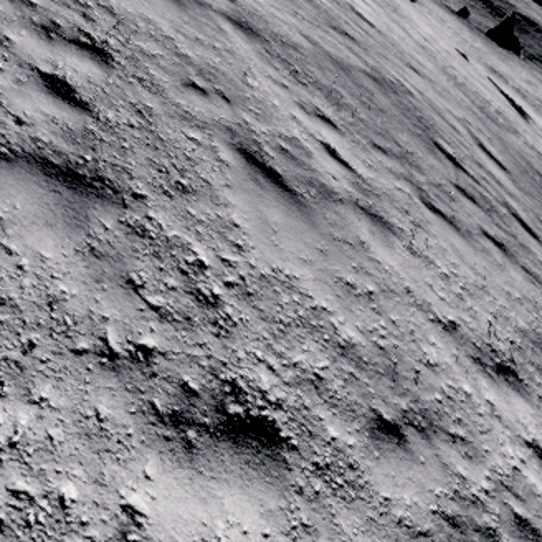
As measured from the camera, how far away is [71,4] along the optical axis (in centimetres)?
552

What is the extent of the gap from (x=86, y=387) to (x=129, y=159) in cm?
222

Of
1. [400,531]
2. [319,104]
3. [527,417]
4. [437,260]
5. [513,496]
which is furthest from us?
[319,104]

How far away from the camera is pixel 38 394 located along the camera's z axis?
2822 mm

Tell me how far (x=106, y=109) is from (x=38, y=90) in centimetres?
68

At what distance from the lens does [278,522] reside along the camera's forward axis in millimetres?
3412

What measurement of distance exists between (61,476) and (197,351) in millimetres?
1274

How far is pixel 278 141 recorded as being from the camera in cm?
656

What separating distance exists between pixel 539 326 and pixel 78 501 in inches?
300

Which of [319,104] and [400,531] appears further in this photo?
[319,104]

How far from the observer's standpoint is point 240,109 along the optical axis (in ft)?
21.2

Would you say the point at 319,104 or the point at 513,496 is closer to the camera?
the point at 513,496

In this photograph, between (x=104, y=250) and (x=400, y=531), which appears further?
(x=400, y=531)

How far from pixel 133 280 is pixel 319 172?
11.9ft

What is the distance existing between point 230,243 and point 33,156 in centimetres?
184

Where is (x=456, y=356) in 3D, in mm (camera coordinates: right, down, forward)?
(1821, 799, 6057)

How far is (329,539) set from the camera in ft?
11.8

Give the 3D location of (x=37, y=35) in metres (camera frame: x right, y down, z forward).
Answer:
(-2.34, -2.36, 4.71)

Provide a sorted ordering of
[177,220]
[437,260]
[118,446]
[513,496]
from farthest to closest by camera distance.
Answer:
[437,260] → [513,496] → [177,220] → [118,446]

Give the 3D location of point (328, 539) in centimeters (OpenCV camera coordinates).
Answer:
(29, 156, 359)

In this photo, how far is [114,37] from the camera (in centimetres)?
567

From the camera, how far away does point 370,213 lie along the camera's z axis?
6976mm

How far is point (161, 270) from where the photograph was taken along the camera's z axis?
3.95 meters
